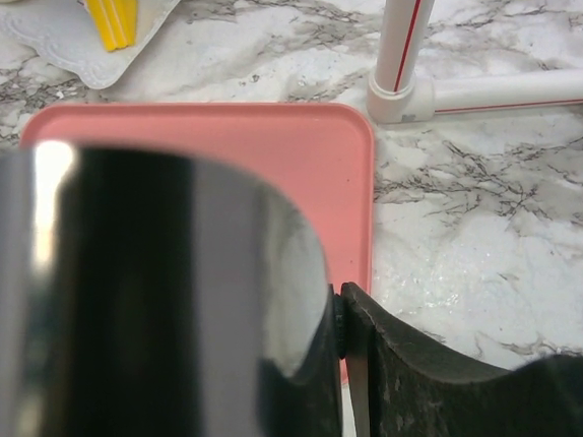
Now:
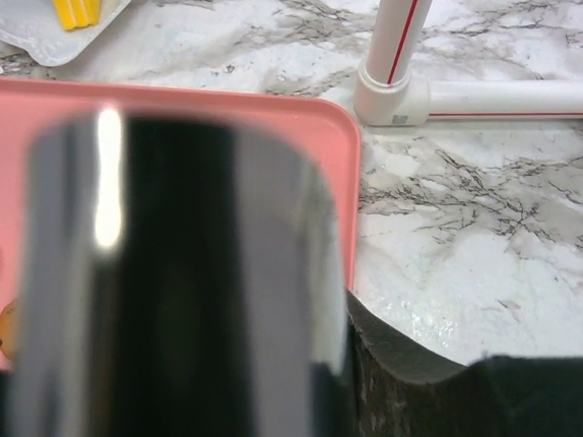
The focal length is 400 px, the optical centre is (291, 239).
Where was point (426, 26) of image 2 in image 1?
[432, 22]
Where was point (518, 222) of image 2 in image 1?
[518, 203]
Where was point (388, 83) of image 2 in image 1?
[394, 91]
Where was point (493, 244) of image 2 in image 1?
[494, 224]
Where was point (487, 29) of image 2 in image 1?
[491, 19]
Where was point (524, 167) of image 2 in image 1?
[525, 152]
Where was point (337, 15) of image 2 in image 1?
[349, 18]
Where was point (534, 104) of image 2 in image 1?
[532, 94]
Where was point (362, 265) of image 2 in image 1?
[379, 249]
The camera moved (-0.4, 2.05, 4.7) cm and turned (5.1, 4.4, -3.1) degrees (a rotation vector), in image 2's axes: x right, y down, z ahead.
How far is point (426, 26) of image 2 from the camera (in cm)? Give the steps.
Same point in image 1: (432, 22)
Lens distortion: small
Without the rotation = (432, 22) rotated by (-5.1, -4.4, 3.1) degrees = (403, 77)
Shift in y = 77 - 26 = 51 px
Pixels from centre = 77 - 239 = -162 px
Depth = (focal length × move down - pixels from centre × move ahead) / shift = (400 × 2.05 - (-162) × 4.7) / 51 = (820 - (-761.4)) / 51 = 1581.4 / 51 = 31.0 cm
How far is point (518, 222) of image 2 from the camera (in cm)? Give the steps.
Same point in image 1: (518, 203)
Lens distortion: small
Without the rotation = (518, 203) rotated by (-5.1, -4.4, 3.1) degrees = (479, 250)
Shift in x = 479 - 518 = -39 px
Pixels from centre = 479 - 291 = 188 px
Depth = (focal length × move right - pixels from centre × move ahead) / shift = (400 × (-0.4) - 188 × 4.7) / (-39) = (-160 - 883.6) / (-39) = -1043.6 / (-39) = 26.8 cm
